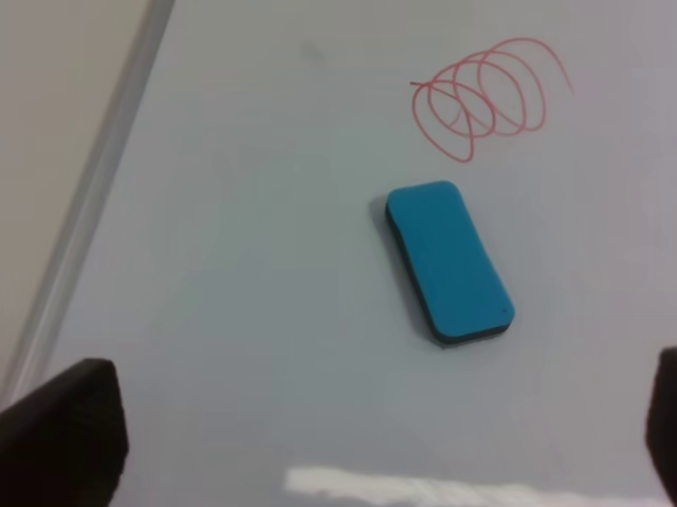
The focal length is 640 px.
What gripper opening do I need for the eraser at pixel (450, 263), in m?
0.049 m
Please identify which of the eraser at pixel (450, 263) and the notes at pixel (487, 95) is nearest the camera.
The eraser
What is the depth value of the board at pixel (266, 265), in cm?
38.5 cm
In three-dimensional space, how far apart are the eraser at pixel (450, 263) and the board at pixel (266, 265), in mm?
110 mm
